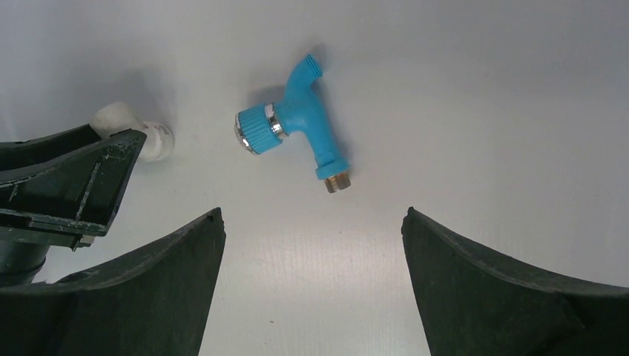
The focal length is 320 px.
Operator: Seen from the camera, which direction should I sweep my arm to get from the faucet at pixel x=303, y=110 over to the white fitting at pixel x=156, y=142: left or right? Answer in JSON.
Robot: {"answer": "left"}
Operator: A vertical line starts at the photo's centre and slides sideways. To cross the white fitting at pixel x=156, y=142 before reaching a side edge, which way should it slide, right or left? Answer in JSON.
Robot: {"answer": "left"}
